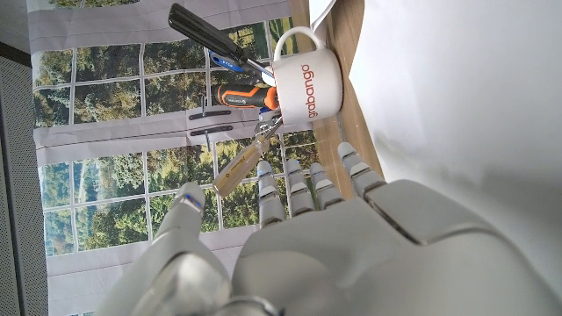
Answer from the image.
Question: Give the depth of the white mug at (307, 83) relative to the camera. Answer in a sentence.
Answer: The camera sees the white mug at (307, 83) at a depth of 26 cm.

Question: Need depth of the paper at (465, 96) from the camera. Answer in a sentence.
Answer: The image puts the paper at (465, 96) at a depth of 10 cm.

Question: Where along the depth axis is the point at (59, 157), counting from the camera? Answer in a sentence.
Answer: The depth of the point at (59, 157) is 55 cm.

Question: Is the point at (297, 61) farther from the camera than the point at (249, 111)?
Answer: No.

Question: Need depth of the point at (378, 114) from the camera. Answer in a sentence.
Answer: The point at (378, 114) appears at a camera distance of 19 cm.

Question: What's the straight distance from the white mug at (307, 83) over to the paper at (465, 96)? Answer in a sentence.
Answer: The 3D distance between the white mug at (307, 83) and the paper at (465, 96) comes to 18 cm.

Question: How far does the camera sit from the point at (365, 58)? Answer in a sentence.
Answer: The distance between the lens and the point at (365, 58) is 19 cm.

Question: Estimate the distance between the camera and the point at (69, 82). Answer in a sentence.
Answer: The distance from the camera to the point at (69, 82) comes out to 59 cm.

